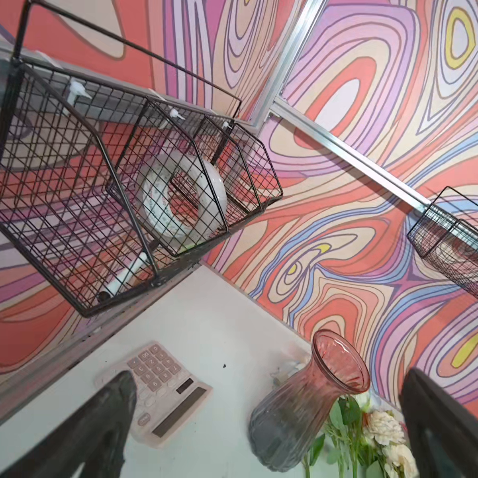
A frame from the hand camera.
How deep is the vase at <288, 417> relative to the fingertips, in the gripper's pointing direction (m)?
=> I'd say 0.189 m.
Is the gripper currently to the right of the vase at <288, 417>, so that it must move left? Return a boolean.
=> false
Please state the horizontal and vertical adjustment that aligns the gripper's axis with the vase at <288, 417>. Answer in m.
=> Go 0.038 m right and 0.333 m down.
